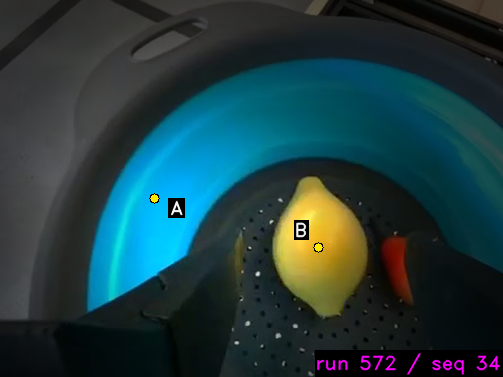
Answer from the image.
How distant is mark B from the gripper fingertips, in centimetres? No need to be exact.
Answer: 4 cm.
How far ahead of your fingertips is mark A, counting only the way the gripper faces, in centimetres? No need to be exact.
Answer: 5 cm.
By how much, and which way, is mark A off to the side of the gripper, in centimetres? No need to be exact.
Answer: 7 cm to the left.
